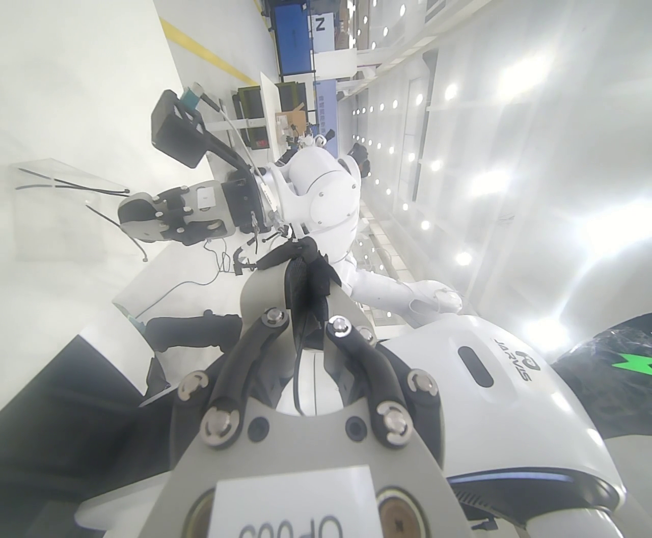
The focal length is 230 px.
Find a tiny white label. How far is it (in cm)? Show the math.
Position in the image: (331, 503)
Edge pixels: (214, 501), (375, 501)
Apparent size = 375 − 214 = 161 px
Physical size ≈ 3.4 cm
Distance from the camera = focal length × physical size / apparent size = 230 × 3.4 / 161 = 4.9 cm
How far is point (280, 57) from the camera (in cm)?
511.6
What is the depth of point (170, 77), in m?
0.483
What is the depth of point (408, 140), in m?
5.863
